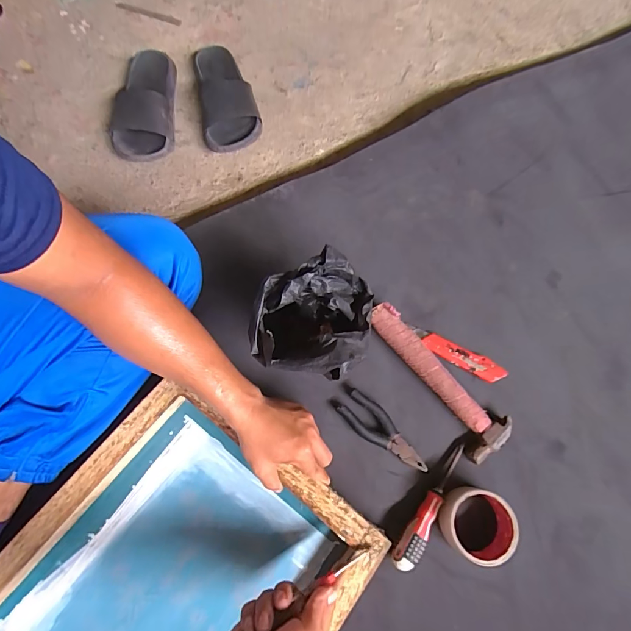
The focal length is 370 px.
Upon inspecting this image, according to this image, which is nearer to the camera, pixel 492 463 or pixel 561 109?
pixel 492 463

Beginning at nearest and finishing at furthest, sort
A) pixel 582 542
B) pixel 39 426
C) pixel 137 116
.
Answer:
pixel 39 426, pixel 582 542, pixel 137 116

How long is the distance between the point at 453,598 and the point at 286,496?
253mm

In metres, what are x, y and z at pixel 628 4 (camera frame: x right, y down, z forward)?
(0.718, -0.713, 0.860)

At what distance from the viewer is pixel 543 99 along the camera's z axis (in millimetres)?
719

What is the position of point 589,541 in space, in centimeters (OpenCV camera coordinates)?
(36.8, 30.2, 50.0)

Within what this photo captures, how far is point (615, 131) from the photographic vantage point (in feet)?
2.299

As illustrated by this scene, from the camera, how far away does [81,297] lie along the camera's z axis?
38.3 cm

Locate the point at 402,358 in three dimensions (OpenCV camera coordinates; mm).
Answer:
(133, 66, 568)

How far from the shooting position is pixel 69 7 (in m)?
0.784

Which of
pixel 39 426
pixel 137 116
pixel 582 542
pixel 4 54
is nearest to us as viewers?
pixel 39 426

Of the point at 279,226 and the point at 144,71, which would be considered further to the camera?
the point at 144,71

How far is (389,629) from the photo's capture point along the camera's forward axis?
476mm

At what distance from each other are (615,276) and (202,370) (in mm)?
648

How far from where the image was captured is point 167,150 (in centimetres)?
69.2

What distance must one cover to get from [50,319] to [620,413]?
2.577ft

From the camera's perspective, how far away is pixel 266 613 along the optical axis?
1.276 feet

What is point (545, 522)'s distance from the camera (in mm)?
509

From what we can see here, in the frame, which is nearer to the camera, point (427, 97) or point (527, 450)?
point (527, 450)

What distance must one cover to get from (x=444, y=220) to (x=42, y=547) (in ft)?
2.465

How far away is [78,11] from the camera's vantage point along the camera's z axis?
781mm

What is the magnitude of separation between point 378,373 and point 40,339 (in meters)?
0.443

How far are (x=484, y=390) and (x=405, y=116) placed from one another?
567 millimetres
